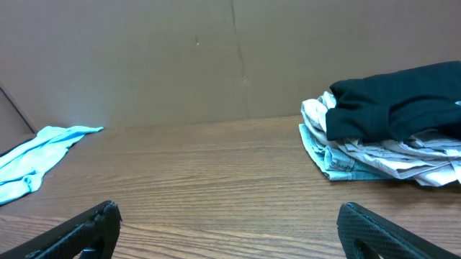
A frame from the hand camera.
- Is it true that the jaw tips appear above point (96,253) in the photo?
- yes
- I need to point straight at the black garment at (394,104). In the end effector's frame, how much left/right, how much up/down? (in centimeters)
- 21.3 cm to the right, then 2.5 cm down
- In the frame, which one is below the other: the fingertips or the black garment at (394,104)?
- the fingertips
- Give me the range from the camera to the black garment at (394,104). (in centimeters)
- 30.0 cm
